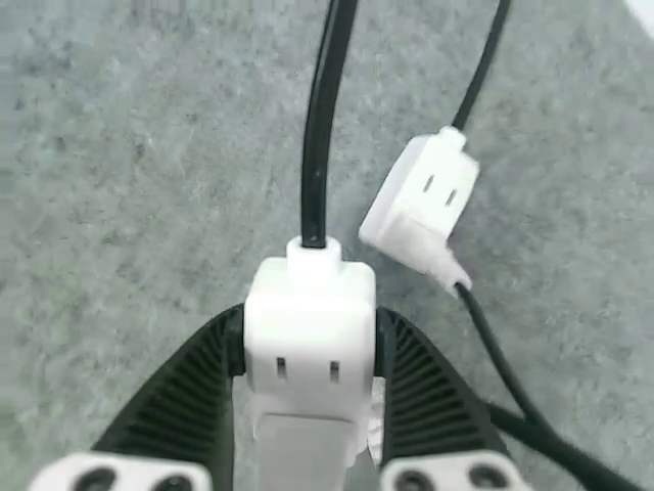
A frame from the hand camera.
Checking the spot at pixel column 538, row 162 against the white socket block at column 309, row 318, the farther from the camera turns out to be the spot at pixel column 538, row 162.
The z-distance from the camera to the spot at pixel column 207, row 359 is 0.104m.
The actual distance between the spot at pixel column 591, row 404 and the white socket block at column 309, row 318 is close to 0.194m.
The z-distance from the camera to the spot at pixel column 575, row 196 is 0.231m.
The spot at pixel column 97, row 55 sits 0.173m from the camera.
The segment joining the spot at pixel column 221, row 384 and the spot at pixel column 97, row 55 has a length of 0.141m.
